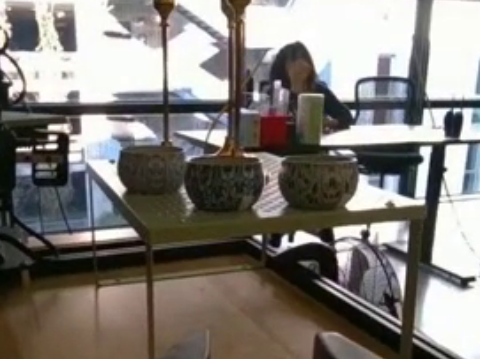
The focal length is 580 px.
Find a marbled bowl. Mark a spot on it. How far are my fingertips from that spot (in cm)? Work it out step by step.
Where the fingertips would meet: at (272, 351), depth ≈ 10.9 cm
Marbled bowl: at (317, 179), depth ≈ 42.7 cm
Forward = object depth - fingertip depth = 42.7 - 10.9 = 31.8 cm
Right of the fingertips ≈ 6.5 cm
Down from the fingertips ≈ -7.4 cm
Total distance = sqrt(forward^2 + right^2 + down^2) = sqrt(31.8^2 + 6.5^2 + (-7.4)^2) = 33.3 cm
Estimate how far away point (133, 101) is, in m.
3.964
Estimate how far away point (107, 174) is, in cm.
57.1
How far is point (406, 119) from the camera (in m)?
4.683
